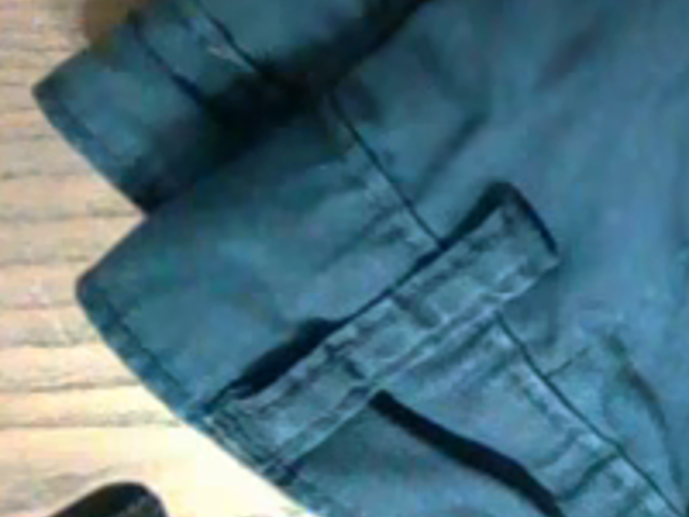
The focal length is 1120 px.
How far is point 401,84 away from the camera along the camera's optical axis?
150 mm

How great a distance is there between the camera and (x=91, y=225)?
19.2 centimetres

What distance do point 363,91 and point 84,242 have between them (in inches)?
2.46

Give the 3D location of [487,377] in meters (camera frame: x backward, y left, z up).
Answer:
(-0.167, -0.021, -0.017)

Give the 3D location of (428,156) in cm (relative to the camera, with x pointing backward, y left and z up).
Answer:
(-15.2, -1.1, 1.4)

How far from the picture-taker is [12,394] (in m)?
0.20

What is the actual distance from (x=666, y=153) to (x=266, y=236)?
0.182 ft

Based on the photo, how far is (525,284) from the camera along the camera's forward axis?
0.527ft

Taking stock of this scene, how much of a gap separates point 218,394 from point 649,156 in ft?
0.22

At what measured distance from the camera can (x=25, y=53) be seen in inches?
7.17

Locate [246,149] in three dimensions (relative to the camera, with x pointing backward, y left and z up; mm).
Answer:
(-162, 13, 15)

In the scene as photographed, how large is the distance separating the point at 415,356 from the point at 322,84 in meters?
0.04

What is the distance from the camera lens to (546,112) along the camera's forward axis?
0.15m

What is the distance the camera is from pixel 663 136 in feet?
0.50

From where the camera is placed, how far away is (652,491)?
180 mm

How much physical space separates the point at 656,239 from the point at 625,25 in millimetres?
32

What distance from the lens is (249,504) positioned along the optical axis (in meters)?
0.21
